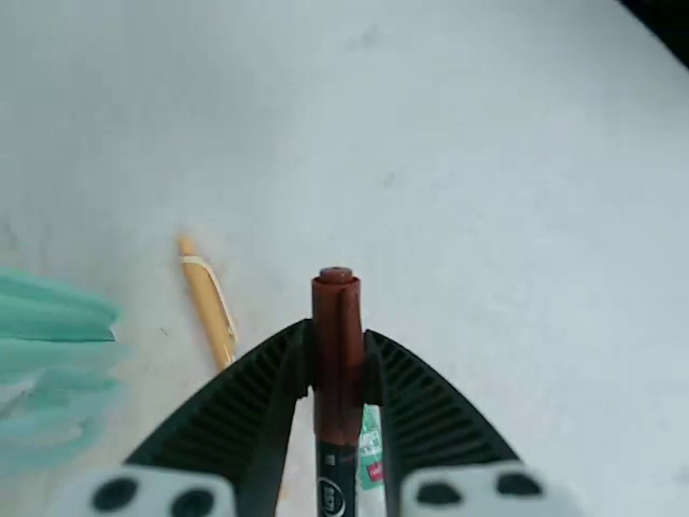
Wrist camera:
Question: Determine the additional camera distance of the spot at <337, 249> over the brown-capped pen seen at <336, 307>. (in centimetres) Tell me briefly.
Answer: Something like 14.0 centimetres.

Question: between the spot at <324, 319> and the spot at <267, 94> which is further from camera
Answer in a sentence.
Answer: It would be the spot at <267, 94>.

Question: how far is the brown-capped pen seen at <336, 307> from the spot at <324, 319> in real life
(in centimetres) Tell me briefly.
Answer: About 0.5 centimetres, straight-line.

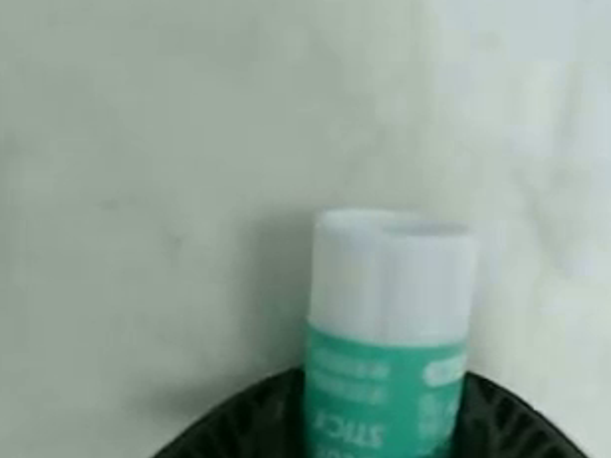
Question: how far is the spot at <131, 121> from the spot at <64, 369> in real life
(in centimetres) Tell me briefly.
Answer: About 3.8 centimetres, straight-line.

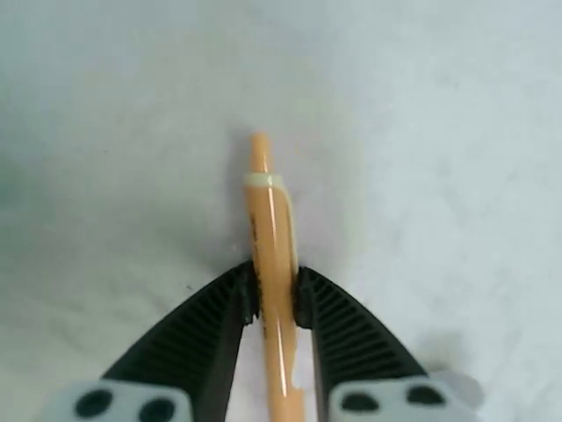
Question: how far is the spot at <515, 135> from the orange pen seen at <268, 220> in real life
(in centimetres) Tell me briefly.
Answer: About 9.3 centimetres, straight-line.

